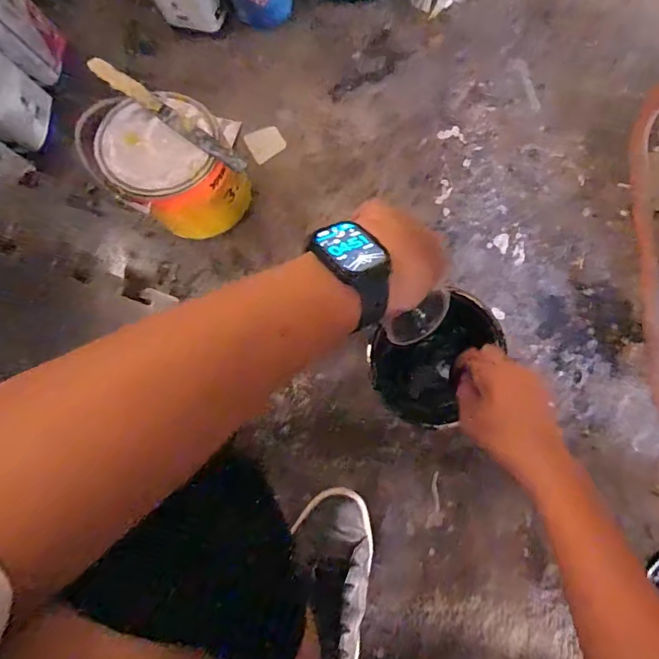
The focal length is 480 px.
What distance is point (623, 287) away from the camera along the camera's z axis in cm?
71.0

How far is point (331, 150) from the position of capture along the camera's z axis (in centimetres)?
82.4

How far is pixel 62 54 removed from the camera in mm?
806

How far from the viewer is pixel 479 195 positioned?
767 millimetres

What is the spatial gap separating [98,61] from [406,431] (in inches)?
27.34

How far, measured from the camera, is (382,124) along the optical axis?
0.815 meters

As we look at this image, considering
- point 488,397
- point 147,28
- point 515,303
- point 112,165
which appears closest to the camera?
point 488,397

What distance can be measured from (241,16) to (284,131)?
21.9 centimetres

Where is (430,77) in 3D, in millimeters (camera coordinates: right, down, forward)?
(186, -467, 803)

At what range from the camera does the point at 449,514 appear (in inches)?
27.64

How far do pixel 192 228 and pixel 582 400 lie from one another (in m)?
0.658

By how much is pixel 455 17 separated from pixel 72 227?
0.726 m

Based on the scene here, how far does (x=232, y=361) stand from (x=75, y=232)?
0.454 meters

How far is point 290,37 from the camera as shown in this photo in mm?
856

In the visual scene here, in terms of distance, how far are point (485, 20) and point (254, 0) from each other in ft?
1.391

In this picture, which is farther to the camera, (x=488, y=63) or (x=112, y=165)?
(x=488, y=63)

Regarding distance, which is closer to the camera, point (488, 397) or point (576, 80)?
point (488, 397)

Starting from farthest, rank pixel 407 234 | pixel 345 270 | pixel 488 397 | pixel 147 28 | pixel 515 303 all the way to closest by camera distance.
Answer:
pixel 147 28
pixel 515 303
pixel 488 397
pixel 407 234
pixel 345 270

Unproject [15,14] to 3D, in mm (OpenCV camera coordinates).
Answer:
(-428, -448, 704)

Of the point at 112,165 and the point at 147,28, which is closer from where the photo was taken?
the point at 112,165

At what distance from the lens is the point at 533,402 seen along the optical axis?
43.4cm

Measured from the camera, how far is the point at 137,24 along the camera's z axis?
0.870 meters

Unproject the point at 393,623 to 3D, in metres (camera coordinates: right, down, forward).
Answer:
(0.089, 0.342, 0.642)
